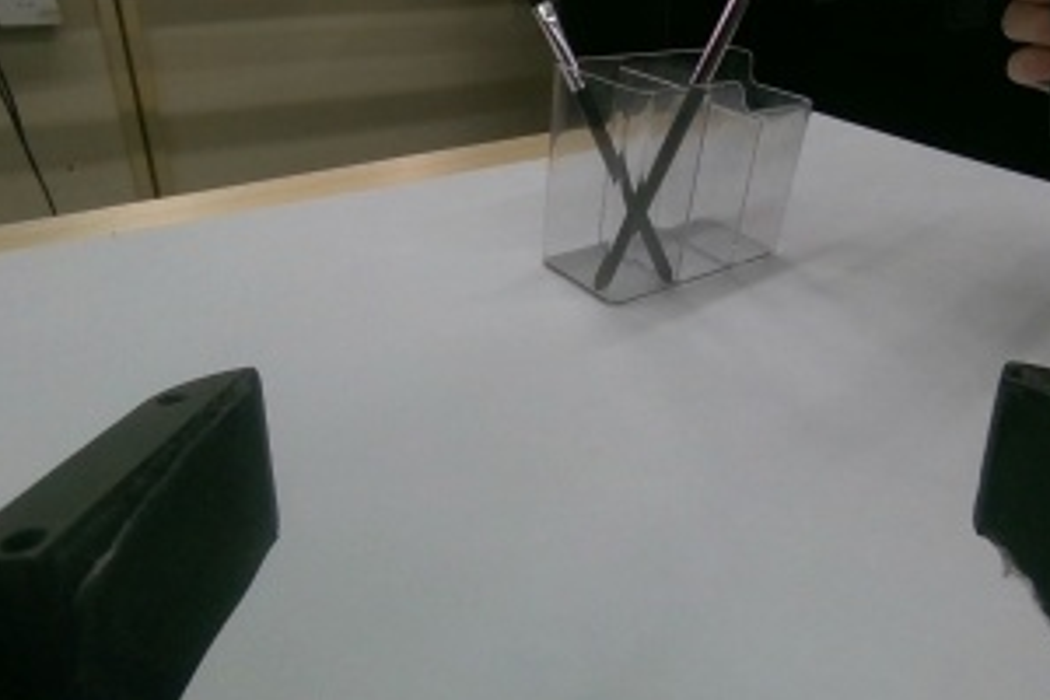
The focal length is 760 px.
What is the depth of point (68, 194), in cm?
130.1
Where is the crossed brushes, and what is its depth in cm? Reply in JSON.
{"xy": [579, 92], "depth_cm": 33.8}
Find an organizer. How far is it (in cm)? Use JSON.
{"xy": [736, 152], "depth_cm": 36.1}
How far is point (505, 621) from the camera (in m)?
0.205
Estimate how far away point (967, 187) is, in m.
0.554
